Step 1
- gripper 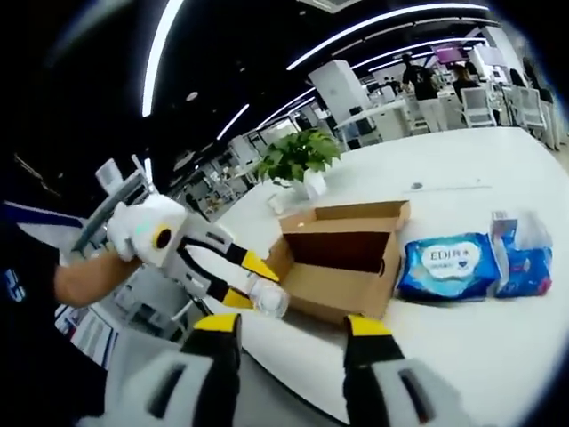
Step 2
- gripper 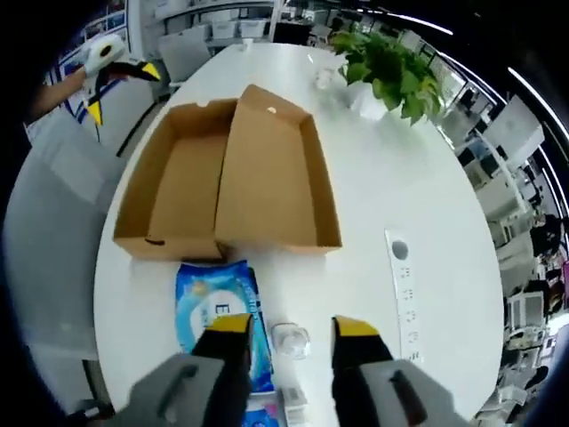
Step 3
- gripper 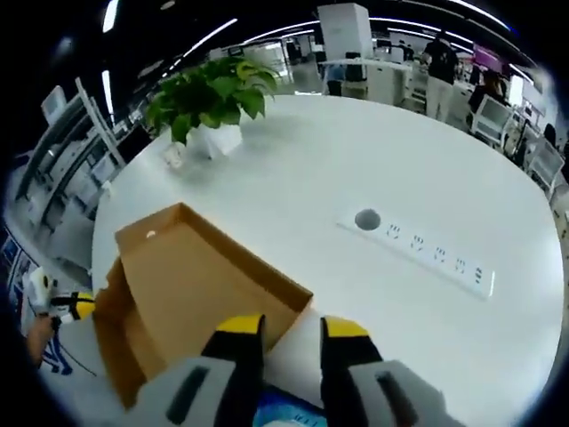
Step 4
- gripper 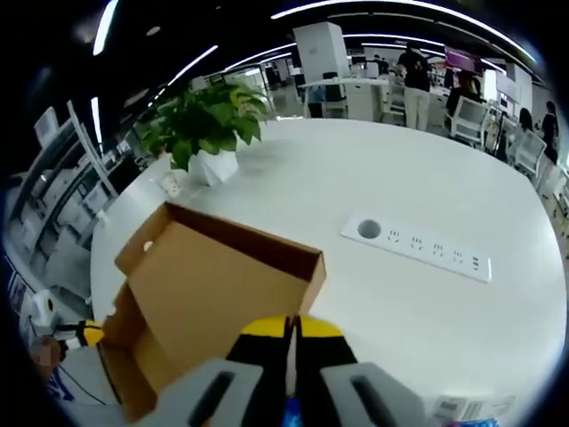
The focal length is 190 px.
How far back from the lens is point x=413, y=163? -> 0.410 m.
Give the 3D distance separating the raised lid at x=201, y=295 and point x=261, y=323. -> 0.115 m or so.
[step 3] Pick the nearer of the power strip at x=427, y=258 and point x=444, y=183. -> the power strip at x=427, y=258
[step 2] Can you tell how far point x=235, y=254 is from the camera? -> Looks like 0.268 m.
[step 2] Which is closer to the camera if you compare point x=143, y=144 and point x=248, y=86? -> I'd say point x=248, y=86.
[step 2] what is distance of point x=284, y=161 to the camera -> Roughly 0.304 m from the viewpoint.
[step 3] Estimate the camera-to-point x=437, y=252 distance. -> Roughly 0.220 m.
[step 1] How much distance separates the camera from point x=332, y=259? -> Looks like 0.428 m.
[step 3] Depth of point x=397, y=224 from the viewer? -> It's roughly 0.263 m from the lens.
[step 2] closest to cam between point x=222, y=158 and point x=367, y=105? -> Looks like point x=222, y=158.
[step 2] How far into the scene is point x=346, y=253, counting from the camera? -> Approximately 0.299 m.
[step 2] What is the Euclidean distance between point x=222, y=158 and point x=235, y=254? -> Roughly 0.198 m in a straight line.
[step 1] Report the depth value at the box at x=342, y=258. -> Looks like 0.403 m.
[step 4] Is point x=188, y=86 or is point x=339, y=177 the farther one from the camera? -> It's point x=188, y=86.
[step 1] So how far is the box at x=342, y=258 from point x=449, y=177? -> roughly 0.429 m
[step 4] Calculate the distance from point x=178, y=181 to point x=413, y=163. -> Estimated: 0.833 m.
